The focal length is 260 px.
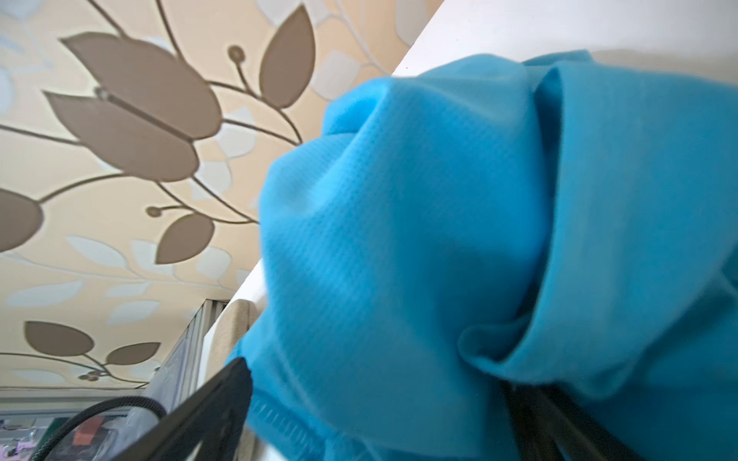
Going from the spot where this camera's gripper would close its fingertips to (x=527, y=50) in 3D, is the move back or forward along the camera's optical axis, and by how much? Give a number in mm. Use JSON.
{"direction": "forward", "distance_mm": 71}

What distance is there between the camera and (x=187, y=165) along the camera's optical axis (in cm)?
36.3

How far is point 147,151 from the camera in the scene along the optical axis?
334 millimetres

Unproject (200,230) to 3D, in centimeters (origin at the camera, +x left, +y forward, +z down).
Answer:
(28.6, 42.6, 0.9)

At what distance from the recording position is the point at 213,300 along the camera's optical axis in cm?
52.1

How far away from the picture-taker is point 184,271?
45.9 centimetres

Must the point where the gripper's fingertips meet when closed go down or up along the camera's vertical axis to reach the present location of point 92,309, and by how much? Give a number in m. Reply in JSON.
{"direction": "down", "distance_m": 0.083}

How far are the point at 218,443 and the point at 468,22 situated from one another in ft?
0.960

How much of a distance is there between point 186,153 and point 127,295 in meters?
0.278

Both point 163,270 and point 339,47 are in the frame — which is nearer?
point 339,47

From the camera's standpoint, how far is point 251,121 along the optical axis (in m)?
0.362

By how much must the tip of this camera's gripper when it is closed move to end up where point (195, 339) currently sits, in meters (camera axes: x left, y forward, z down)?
(0.330, 0.382, 0.148)

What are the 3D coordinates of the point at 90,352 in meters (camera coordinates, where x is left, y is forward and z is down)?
(0.533, 0.484, 0.225)

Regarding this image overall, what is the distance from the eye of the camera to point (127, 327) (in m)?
0.480

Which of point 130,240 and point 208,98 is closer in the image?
point 208,98

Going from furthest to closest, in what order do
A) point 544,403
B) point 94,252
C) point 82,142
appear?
point 94,252
point 82,142
point 544,403

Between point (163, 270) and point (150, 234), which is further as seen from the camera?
point (163, 270)

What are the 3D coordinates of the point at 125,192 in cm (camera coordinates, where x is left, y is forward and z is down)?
(33.9, 35.1, -4.1)

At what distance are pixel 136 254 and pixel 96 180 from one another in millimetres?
124

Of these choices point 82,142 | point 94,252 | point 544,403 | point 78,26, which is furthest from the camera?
point 94,252

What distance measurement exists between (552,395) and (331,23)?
40.1 centimetres

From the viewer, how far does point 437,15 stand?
25.7 cm

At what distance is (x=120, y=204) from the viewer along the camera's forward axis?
1.174ft

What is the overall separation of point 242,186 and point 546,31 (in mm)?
407

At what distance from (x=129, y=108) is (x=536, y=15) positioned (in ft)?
1.367

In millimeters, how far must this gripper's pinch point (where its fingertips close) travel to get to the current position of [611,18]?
199

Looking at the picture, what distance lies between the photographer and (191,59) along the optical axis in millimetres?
300
